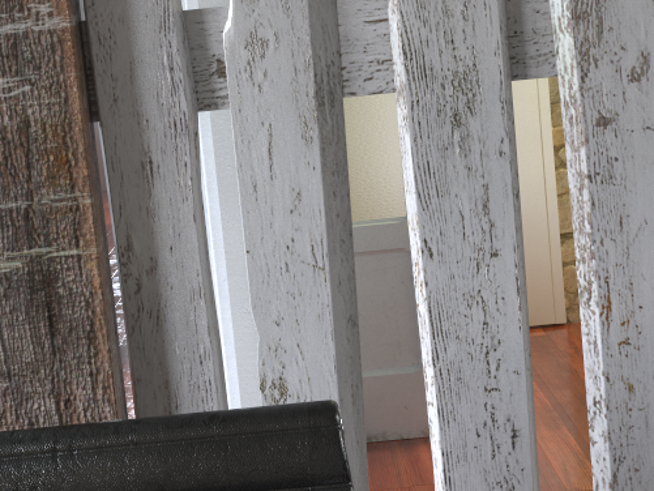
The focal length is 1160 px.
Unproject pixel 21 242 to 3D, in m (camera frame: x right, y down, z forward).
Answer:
(-0.35, 0.00, 1.30)

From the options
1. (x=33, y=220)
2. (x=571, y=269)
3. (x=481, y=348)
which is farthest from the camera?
(x=571, y=269)

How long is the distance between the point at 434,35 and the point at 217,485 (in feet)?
1.87

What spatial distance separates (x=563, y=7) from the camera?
1318mm

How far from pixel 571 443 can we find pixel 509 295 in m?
2.44

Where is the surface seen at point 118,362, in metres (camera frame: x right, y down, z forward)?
(-0.25, 0.14, 1.37)

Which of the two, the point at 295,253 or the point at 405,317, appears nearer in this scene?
the point at 295,253

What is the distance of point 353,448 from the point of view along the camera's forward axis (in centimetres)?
141

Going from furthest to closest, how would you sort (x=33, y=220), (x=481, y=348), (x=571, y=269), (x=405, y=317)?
(x=571, y=269) → (x=405, y=317) → (x=481, y=348) → (x=33, y=220)

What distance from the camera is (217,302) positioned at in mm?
1678

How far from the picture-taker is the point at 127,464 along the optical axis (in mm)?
1043

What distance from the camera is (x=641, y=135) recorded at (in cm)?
134

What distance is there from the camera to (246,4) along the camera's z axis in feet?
4.27

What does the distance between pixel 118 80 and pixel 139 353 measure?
12.7 inches

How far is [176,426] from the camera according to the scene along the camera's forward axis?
3.45 ft

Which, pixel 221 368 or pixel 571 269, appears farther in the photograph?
pixel 571 269

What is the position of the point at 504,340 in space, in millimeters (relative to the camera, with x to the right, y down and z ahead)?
(209, 110, 1383)

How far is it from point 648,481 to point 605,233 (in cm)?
31

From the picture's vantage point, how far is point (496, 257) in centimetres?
137

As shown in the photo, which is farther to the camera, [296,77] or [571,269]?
[571,269]

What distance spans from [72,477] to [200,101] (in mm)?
483

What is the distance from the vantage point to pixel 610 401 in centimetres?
140

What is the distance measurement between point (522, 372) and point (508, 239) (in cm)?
16
